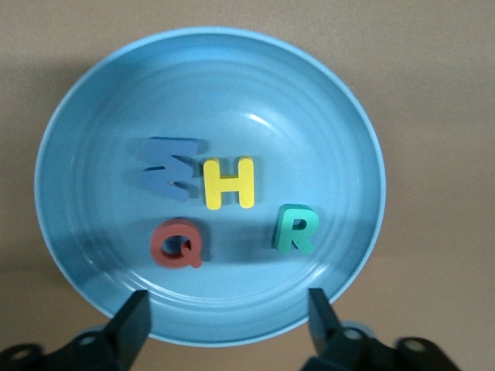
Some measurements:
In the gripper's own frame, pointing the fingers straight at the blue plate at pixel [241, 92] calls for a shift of 0.3 inches to the right and 4.4 inches up.
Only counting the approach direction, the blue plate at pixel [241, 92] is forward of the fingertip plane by 0.6 inches.
